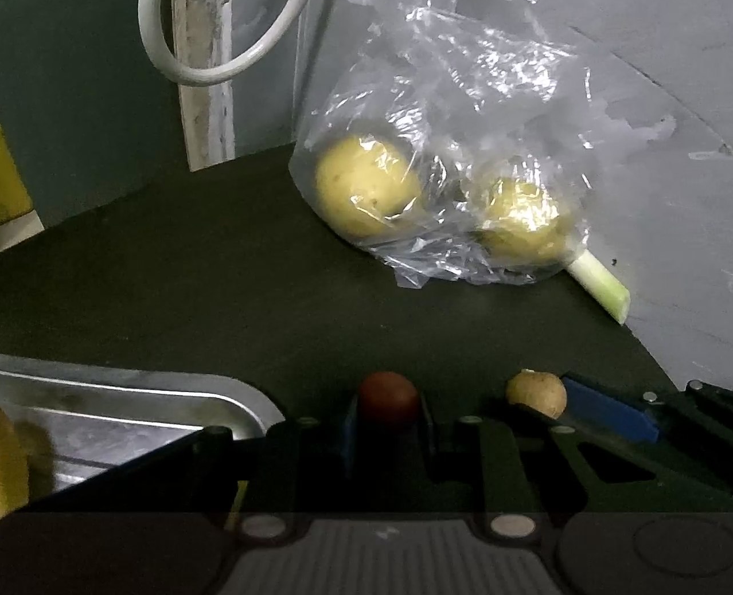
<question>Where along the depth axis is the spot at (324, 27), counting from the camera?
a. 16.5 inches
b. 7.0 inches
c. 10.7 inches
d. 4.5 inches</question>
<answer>a</answer>
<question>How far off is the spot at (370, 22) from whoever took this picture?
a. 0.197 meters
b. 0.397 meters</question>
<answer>a</answer>
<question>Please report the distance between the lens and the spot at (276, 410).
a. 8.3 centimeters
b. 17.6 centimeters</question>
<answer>b</answer>
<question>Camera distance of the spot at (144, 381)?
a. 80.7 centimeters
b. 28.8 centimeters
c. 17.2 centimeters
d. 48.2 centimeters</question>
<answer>c</answer>
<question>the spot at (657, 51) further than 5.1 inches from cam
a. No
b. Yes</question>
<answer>b</answer>
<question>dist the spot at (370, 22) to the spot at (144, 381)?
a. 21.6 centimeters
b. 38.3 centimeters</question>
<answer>a</answer>
